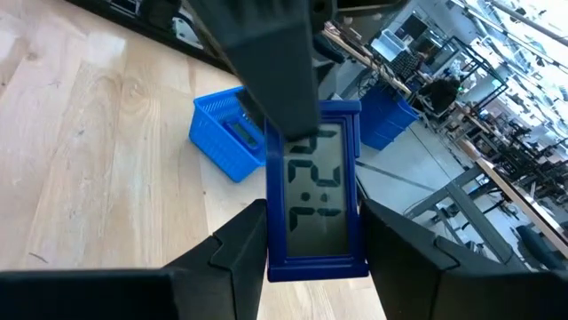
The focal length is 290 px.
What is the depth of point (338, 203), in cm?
9.9
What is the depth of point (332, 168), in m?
0.100
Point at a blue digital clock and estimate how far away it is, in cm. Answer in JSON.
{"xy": [316, 192], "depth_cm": 9.9}
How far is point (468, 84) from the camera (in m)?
4.954
